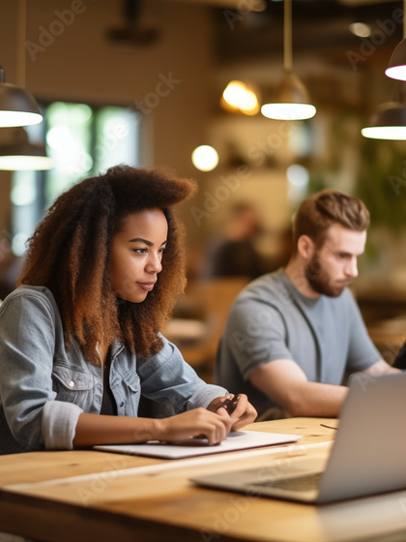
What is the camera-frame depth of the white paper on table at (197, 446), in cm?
186.5
